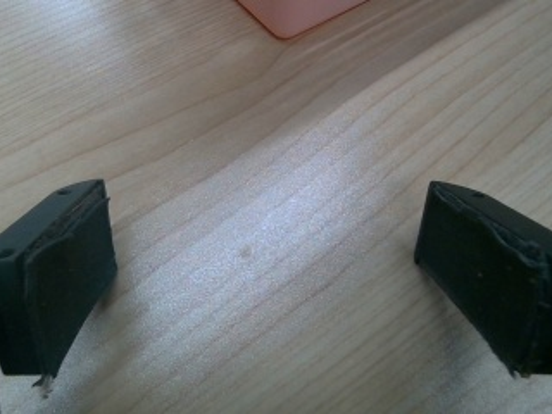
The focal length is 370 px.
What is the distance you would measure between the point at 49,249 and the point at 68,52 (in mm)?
97

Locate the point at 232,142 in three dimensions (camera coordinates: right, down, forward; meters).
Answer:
(-0.014, -0.020, 0.115)

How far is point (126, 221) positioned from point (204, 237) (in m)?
0.022

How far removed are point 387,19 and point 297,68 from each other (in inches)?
1.71

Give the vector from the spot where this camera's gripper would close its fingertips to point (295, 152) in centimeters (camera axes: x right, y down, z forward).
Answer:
(0.6, -2.3, 0.3)

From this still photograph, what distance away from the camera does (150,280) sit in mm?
95

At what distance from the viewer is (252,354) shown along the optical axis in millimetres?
91

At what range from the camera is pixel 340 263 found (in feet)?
0.338

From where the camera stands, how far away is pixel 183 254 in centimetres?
9.9

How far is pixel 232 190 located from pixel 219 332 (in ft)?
0.130

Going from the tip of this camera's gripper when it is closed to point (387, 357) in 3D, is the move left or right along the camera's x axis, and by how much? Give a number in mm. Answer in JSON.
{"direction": "right", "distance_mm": 27}

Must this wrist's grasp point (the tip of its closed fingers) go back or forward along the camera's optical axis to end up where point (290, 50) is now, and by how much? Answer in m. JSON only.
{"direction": "forward", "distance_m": 0.021}

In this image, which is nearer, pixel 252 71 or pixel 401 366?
pixel 401 366

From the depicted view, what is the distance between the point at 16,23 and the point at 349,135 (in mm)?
127

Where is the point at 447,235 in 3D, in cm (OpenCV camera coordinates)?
(3.7, 0.6, 8.4)

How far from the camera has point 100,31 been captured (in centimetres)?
13.0

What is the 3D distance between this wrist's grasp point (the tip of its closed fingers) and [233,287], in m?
0.024

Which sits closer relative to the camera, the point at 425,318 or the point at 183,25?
the point at 425,318

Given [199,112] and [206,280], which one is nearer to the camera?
[206,280]

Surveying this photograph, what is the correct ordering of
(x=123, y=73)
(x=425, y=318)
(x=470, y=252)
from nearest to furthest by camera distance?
(x=470, y=252) < (x=425, y=318) < (x=123, y=73)

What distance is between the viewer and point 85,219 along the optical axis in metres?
0.070

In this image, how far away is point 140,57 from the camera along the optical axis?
126 mm

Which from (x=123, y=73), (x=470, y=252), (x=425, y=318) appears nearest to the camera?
(x=470, y=252)

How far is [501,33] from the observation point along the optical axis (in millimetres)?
147

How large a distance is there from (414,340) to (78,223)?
0.083m

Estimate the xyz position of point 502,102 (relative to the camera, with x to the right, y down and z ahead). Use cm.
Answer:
(7.6, -3.5, 13.2)

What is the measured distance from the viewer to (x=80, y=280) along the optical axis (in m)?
0.069
